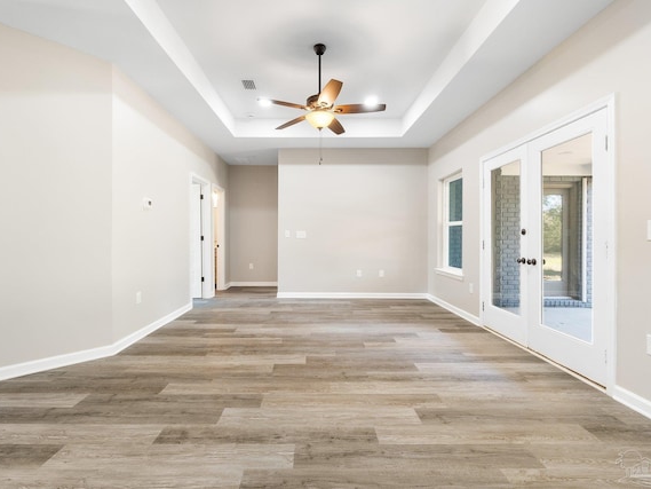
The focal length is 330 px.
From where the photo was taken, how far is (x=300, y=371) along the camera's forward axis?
2.67 m

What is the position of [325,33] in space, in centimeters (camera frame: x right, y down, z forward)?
(0, -198, 309)

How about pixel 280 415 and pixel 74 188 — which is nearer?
pixel 280 415

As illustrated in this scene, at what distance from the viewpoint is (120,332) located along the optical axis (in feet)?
10.3

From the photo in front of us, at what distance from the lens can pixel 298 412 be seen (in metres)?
2.03

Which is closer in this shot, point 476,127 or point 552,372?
point 552,372

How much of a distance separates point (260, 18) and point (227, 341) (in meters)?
3.08

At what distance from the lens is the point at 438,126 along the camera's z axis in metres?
4.87

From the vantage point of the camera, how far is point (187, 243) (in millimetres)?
4885

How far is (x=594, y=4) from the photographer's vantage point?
7.60 ft

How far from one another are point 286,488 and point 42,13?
344 centimetres

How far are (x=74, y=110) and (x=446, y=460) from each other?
12.2 ft

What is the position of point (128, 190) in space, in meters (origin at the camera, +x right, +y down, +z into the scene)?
(-1.99, -0.54, 3.26)

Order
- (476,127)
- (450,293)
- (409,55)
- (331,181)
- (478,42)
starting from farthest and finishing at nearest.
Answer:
(331,181)
(450,293)
(476,127)
(409,55)
(478,42)

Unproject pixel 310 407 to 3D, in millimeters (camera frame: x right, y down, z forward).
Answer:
(-98, 1039, 2101)

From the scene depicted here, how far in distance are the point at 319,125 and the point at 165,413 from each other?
2838 mm

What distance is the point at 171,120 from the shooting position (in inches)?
167

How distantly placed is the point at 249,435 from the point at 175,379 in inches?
39.9

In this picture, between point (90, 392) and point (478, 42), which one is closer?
point (90, 392)

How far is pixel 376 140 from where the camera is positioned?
548 centimetres

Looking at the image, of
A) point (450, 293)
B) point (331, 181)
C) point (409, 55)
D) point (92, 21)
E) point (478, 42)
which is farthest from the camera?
point (331, 181)

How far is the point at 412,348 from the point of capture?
3259 mm

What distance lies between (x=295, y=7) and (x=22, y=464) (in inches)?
136
